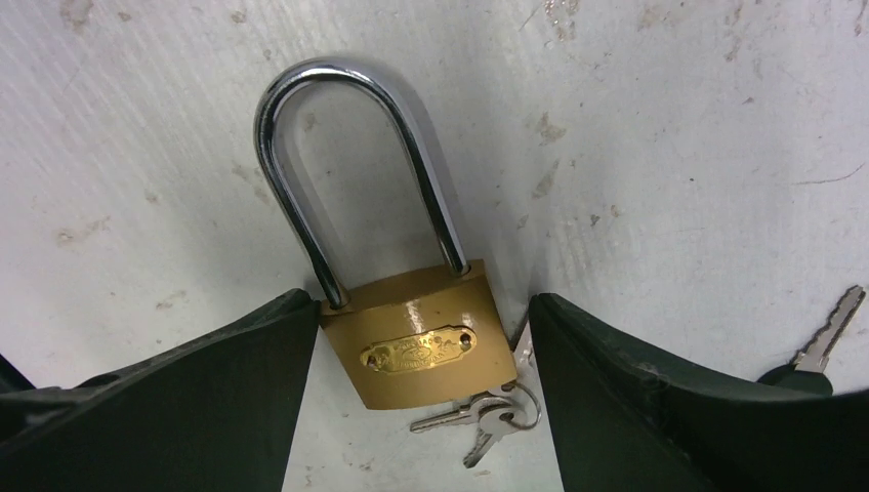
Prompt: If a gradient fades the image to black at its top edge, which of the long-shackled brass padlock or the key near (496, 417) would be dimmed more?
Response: The long-shackled brass padlock.

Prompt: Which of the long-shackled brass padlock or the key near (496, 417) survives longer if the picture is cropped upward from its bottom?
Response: The long-shackled brass padlock.

